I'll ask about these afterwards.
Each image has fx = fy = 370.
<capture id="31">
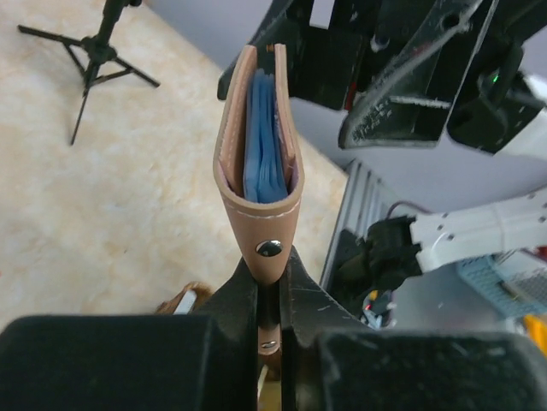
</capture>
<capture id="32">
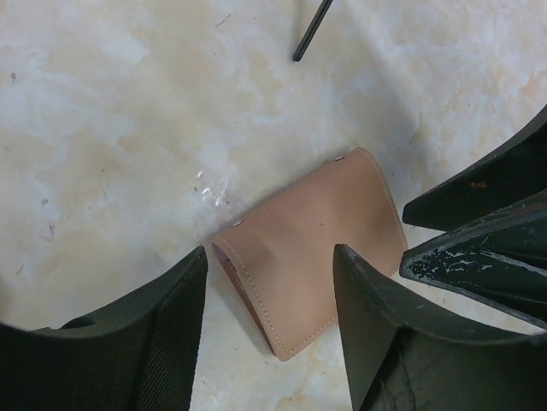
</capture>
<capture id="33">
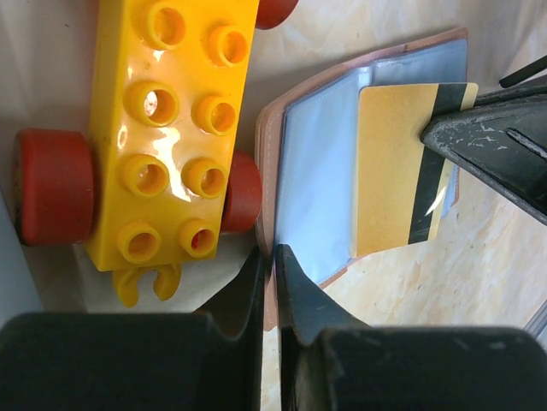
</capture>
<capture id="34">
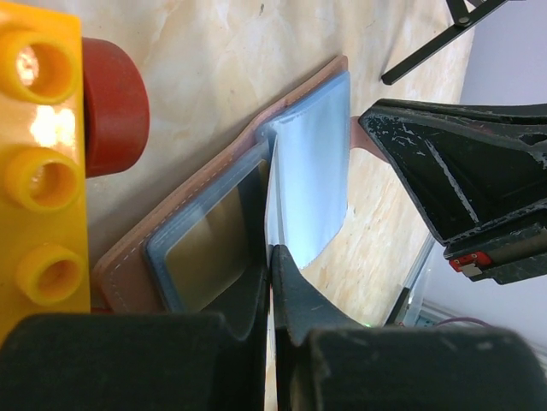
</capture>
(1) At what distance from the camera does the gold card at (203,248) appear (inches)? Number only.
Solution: 5.1
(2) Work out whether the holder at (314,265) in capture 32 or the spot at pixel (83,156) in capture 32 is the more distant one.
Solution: holder at (314,265) in capture 32
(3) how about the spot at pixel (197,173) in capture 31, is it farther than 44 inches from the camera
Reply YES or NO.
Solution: NO.
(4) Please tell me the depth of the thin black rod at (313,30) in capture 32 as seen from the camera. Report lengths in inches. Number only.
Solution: 8.2
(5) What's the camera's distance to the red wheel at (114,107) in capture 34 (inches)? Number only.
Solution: 2.5
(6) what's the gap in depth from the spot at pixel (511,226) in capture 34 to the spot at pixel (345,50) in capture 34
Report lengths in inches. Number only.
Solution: 1.3
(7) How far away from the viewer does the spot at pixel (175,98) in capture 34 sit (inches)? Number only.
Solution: 4.3
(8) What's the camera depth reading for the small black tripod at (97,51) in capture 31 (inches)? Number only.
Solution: 17.9
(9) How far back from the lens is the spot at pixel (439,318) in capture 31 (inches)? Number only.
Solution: 28.2
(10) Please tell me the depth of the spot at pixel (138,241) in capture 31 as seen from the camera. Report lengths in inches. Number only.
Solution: 17.4
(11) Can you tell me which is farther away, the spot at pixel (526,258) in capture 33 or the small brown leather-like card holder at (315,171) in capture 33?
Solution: spot at pixel (526,258) in capture 33
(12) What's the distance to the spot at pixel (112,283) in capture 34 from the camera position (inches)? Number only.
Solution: 3.9
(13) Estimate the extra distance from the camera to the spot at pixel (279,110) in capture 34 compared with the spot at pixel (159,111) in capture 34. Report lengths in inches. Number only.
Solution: 1.9
